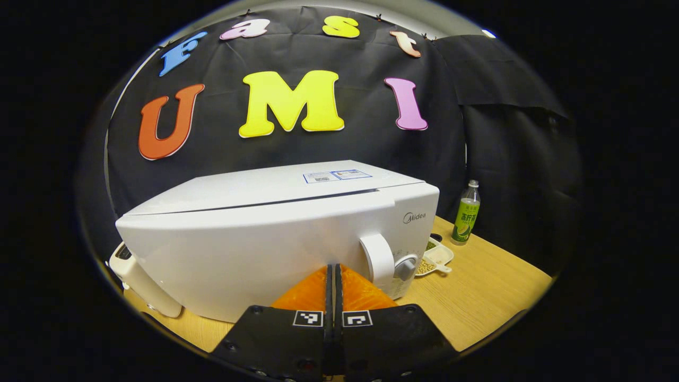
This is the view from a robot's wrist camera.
Question: distance from camera to the microwave at 276,233? Round it.
Answer: about 11 centimeters

Question: Compare the depth of the spot at pixel 441,86 and the spot at pixel 372,268; which is closer to the camera?
Answer: the spot at pixel 372,268

Question: Guess how far the spot at pixel 428,272 is from the lens. Round it.
Answer: about 29 centimeters

Question: Between the microwave at 276,233 and the spot at pixel 208,217, how far is it? Round it.
Answer: about 6 centimeters

Question: How far does the spot at pixel 208,217 lie from the point of view of this shot? Round it.
Answer: about 10 centimeters

Question: What's the z-distance of the spot at pixel 266,198 from the camera? Round it.
Answer: about 14 centimeters

Question: From the camera's point of view, which is nearer: the spot at pixel 363,258 or the spot at pixel 371,160?
Answer: the spot at pixel 363,258

